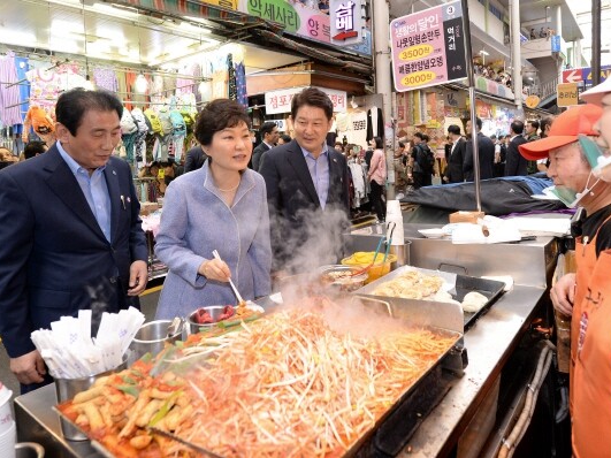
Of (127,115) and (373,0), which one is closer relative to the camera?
(127,115)

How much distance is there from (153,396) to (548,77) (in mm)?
35978

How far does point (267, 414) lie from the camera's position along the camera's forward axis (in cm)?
126

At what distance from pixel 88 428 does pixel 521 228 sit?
10.3 feet

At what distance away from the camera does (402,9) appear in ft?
52.7

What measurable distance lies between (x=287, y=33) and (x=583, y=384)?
10400 mm

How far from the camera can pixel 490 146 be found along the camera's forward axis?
1060 cm

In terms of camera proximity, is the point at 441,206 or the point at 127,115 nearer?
the point at 441,206

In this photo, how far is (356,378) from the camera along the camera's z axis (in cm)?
145

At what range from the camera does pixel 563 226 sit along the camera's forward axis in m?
3.35

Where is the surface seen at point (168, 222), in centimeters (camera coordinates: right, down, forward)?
(-77, -4, 255)

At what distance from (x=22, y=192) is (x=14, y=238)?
233 millimetres

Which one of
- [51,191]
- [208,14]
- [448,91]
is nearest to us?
[51,191]

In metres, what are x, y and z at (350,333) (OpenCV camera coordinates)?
(0.18, 0.42, 1.77)

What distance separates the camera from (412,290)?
7.51 feet

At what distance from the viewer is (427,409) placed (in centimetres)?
146

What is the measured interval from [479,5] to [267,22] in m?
15.8

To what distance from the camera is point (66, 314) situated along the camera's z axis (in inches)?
96.5

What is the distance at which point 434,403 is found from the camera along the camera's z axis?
4.91 feet

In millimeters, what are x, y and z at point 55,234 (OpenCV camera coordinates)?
(-1298, 27, 2385)

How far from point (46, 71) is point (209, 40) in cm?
325

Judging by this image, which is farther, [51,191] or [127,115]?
[127,115]

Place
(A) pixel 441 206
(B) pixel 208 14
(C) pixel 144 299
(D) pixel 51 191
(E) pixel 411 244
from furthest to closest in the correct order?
(B) pixel 208 14 → (C) pixel 144 299 → (A) pixel 441 206 → (E) pixel 411 244 → (D) pixel 51 191
